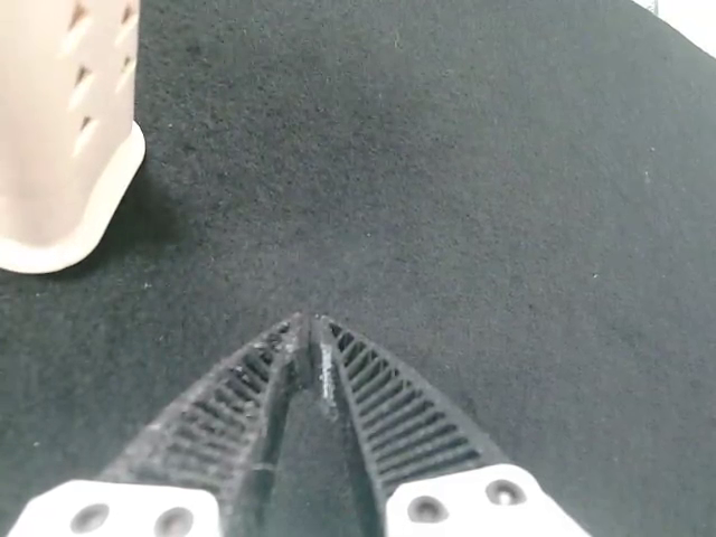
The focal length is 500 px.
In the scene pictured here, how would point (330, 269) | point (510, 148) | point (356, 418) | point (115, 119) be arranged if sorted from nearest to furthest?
point (356, 418) < point (115, 119) < point (330, 269) < point (510, 148)

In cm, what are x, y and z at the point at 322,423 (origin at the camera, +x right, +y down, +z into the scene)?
(-2.1, 6.2, 20.1)

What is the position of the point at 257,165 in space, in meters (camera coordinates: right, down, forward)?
(-0.055, -0.049, 0.237)

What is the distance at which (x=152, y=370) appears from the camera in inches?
7.43

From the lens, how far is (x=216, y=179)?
228mm

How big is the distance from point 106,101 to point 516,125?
225 mm

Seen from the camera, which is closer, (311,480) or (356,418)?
(356,418)

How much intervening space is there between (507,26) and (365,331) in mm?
243

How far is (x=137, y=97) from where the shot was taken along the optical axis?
0.230 meters

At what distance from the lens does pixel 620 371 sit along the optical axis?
0.854 feet

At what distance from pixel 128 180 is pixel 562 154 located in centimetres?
24.1

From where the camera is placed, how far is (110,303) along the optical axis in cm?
19.3

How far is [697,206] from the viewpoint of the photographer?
33.4 centimetres

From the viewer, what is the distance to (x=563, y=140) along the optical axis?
315mm

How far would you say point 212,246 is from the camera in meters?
0.215

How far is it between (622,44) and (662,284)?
19.8 centimetres

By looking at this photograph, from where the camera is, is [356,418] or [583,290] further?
[583,290]

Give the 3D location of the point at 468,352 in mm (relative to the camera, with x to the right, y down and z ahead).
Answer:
(43, 39, 236)

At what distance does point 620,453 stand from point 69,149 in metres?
0.259

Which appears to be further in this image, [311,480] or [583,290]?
[583,290]

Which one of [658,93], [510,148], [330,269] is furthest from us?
[658,93]

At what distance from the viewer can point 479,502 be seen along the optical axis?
0.078m

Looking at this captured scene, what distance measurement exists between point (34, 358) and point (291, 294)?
95 mm
